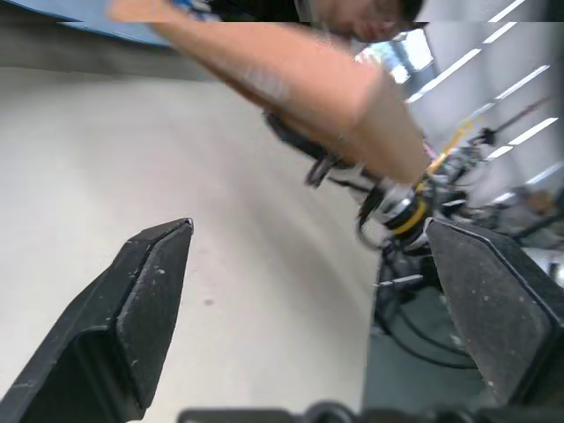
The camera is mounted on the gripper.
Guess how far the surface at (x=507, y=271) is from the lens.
70 millimeters.
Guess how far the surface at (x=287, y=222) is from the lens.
446 millimeters.
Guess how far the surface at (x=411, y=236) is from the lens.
420 millimeters.
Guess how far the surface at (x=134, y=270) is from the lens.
69 millimeters.
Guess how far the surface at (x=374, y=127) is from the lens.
178 millimeters.
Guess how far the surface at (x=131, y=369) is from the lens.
64 millimeters.
